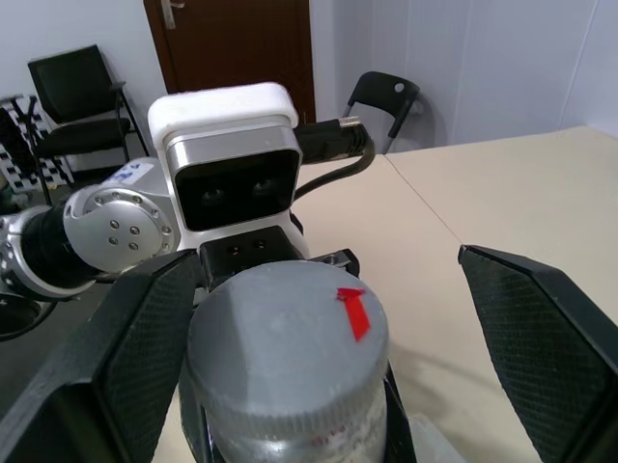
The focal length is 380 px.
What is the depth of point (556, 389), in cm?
6.6
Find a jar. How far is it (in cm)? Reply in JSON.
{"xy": [289, 438], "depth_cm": 6.8}
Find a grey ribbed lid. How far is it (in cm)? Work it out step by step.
Position in the image: (285, 338)
Endpoints: (187, 349), (386, 349)
Apparent span = 386 - 187 = 199 px
True span ~ 4.2 cm
Depth = focal length * true span / apparent span = 380 * 4.2 / 199 = 8.0 cm
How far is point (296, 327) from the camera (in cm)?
7.9
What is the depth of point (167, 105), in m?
0.115
